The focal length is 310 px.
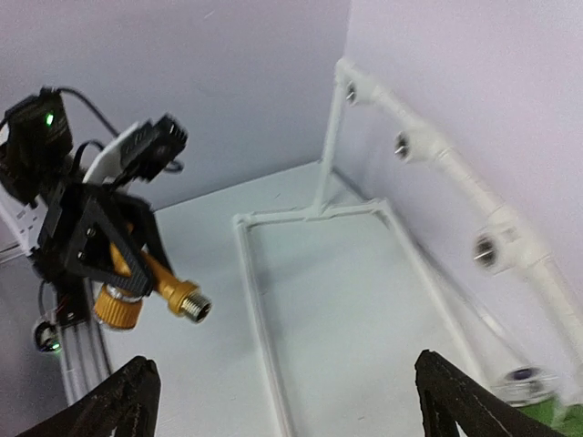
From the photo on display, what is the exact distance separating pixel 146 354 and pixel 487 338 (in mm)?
687

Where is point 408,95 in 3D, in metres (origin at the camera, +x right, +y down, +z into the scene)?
(0.280, -0.281, 0.638)

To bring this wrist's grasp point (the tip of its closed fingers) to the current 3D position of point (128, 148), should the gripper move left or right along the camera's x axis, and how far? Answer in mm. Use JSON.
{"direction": "left", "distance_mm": 124}

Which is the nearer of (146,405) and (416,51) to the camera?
(146,405)

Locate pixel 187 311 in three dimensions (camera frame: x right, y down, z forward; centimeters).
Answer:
(-6.6, 6.3, 20.0)

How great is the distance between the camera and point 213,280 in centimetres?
62.8

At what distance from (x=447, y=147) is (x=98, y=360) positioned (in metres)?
0.636

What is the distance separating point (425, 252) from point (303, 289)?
328 millimetres

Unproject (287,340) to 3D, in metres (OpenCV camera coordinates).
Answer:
(0.005, 0.221, 0.542)

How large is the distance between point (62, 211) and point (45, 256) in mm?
354

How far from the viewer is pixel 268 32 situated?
641 mm

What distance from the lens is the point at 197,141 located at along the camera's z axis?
742 millimetres

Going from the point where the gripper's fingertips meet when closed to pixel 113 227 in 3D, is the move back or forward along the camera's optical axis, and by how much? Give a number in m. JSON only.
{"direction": "forward", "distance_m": 0.111}

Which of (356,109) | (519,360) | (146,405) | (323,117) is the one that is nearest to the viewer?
(146,405)

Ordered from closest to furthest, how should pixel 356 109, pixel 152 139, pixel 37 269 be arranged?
1. pixel 152 139
2. pixel 37 269
3. pixel 356 109

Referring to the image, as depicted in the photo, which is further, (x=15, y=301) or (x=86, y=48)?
(x=15, y=301)

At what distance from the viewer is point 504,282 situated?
552mm

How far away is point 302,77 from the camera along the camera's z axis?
2.541 ft

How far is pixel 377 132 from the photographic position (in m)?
0.770

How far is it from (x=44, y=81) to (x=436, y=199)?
0.883 meters

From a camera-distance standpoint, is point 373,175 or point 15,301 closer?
point 15,301

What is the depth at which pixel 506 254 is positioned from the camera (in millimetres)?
197

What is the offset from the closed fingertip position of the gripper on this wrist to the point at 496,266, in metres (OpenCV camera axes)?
(0.158, -0.015, 0.106)

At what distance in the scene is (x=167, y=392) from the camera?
17.72 inches

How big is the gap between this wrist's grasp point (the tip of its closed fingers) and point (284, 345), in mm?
475

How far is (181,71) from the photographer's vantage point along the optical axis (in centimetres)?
60.6

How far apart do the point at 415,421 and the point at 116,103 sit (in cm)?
84.2
